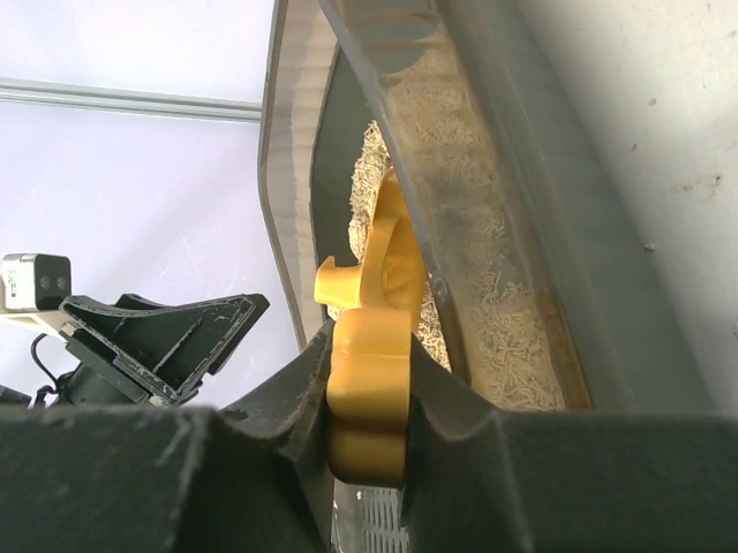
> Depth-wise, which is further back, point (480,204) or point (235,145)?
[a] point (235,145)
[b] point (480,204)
a
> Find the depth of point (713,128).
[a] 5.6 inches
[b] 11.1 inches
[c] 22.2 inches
a
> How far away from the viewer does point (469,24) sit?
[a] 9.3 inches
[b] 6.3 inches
b
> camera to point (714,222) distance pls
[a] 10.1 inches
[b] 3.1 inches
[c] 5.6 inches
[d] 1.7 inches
c
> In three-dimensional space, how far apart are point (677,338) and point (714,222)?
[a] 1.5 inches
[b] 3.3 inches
a
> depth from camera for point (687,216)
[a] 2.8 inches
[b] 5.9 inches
b
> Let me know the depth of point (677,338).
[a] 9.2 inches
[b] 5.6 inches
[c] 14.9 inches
b
